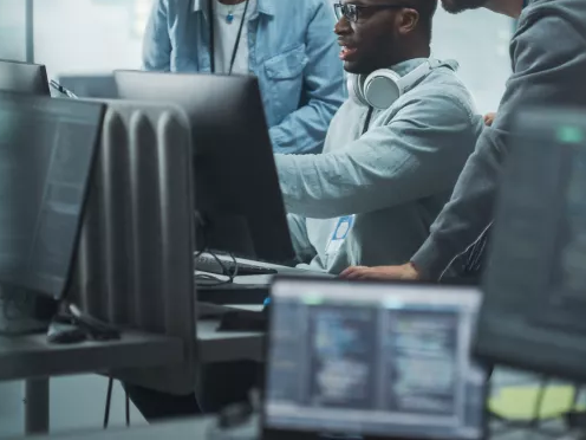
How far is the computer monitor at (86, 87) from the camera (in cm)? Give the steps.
Edge pixels: (56, 79), (115, 79)
Physical span ≈ 20.3 cm
Span in the image = 115 - 56 = 59 px
Focal length ≈ 1300 px
Distance = focal length · physical span / span in the image = 1300 · 20.3 / 59 = 447.3 cm
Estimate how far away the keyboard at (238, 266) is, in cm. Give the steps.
Edge pixels: (194, 258), (276, 273)
Physical span ≈ 17.0 cm
Span in the image = √((276 - 194)² + (273 - 258)²) = 83 px
Distance = focal length · physical span / span in the image = 1300 · 17.0 / 83 = 266.3 cm
